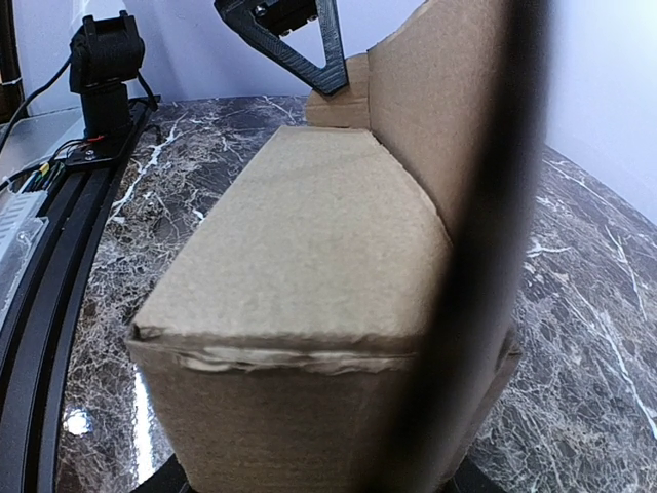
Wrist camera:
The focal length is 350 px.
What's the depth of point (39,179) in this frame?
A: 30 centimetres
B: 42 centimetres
A
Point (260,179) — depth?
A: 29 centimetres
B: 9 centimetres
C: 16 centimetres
B
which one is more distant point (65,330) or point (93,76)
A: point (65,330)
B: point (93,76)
B
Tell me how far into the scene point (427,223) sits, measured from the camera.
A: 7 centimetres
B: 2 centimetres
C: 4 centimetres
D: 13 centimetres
A
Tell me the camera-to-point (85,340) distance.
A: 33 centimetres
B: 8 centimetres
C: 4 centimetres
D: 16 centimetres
D
